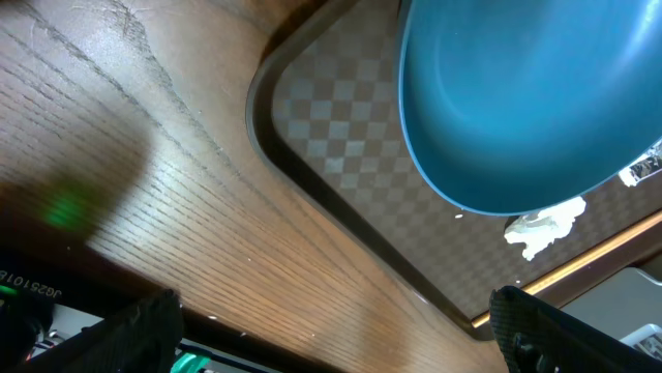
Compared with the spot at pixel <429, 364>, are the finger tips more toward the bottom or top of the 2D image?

top

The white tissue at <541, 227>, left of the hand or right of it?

right

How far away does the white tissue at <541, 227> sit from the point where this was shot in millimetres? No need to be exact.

around 289 mm

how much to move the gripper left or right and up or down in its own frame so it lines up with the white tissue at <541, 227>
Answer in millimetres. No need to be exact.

181 mm to the right, then 86 mm down

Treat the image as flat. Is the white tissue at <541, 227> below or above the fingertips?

above

